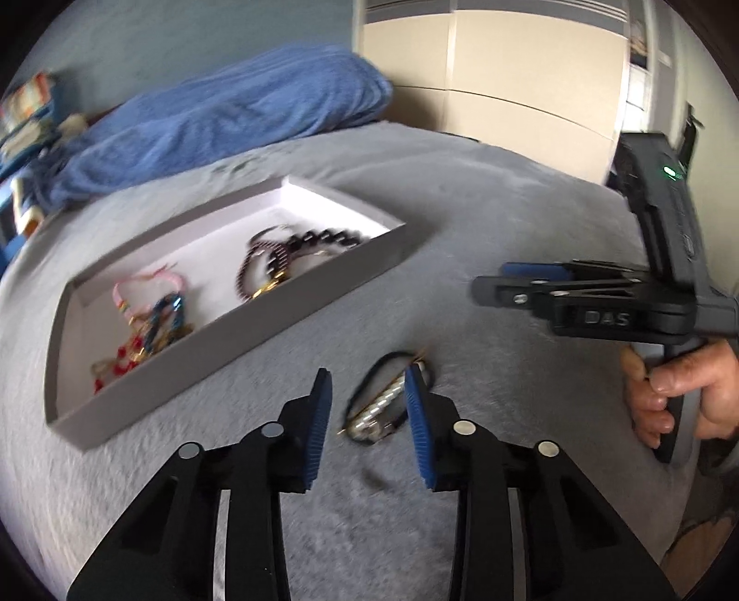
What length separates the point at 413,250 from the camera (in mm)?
252

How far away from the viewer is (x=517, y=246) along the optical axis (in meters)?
0.266

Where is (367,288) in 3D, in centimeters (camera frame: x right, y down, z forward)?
(-0.1, -1.3, 21.1)

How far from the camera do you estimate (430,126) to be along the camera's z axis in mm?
1369

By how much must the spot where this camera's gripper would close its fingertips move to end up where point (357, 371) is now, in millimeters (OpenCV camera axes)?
(-6, 2, 27)

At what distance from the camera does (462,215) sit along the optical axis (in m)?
0.313

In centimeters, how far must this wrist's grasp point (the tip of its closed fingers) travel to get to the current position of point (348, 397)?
2.2

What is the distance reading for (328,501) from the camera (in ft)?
0.337

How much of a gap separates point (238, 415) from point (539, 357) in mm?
186

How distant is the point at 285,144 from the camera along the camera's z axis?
693 millimetres

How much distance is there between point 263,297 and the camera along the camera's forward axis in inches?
5.85

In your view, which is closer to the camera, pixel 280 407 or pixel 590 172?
pixel 280 407

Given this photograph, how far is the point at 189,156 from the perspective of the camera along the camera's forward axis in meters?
0.625

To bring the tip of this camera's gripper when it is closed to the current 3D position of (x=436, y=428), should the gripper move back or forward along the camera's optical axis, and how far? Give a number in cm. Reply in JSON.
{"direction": "back", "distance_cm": 5.2}

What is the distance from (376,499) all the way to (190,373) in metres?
0.118

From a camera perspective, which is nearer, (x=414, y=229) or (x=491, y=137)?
(x=414, y=229)

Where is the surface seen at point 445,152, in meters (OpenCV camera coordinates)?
(0.176, -0.353, 0.576)

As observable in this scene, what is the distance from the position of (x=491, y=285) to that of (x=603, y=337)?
0.258 ft

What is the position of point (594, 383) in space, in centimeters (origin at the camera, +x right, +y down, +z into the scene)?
(15.1, 5.2, 14.1)

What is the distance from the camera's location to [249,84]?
0.702 metres

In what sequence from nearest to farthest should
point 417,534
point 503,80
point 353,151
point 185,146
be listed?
point 417,534, point 353,151, point 185,146, point 503,80

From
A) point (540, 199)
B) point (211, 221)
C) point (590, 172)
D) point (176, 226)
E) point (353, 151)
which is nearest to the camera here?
point (176, 226)

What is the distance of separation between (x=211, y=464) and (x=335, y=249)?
7.99 inches

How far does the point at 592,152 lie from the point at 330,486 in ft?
4.354

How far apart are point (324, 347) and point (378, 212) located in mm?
125

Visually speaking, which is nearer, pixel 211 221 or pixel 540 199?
pixel 211 221

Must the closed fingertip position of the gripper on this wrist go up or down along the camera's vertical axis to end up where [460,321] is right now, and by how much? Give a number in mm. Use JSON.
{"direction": "up", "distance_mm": 24}
